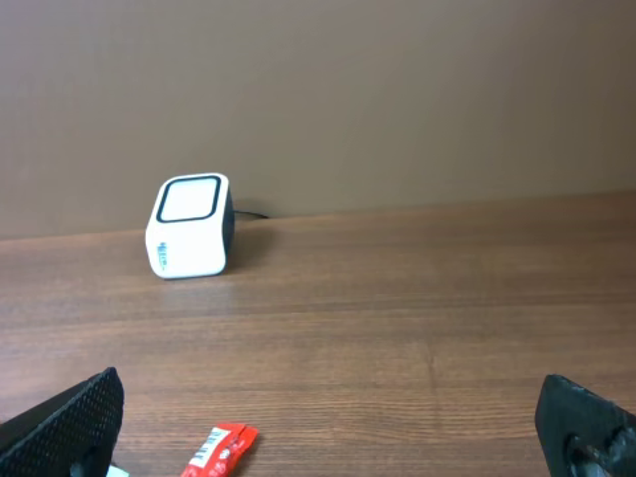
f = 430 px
- For the surface at (314, 342) and the surface at (159, 252), whose distance to the camera is larger?
- The surface at (159, 252).
- Do you think the surface at (210, 223) or the surface at (21, 432) is closer to the camera?
- The surface at (21, 432).
- hey which is further back, the surface at (488, 162) or the surface at (494, 243)
- The surface at (488, 162).
- Give me the range from the camera to the surface at (90, 272).
- 55.1 centimeters.
- What distance separates the surface at (21, 432) from the surface at (159, 252)?
- 44.9 centimeters.
